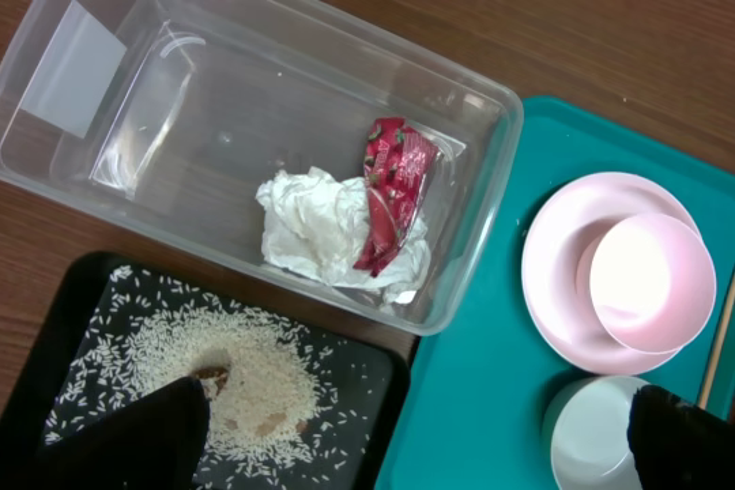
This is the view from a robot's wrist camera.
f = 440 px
The camera is separated from the black tray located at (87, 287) by 353 millimetres.
The separation between the fingertips and the red wrapper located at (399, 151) measures 287 millimetres.
The side of the gripper that the black tray is on is the left.
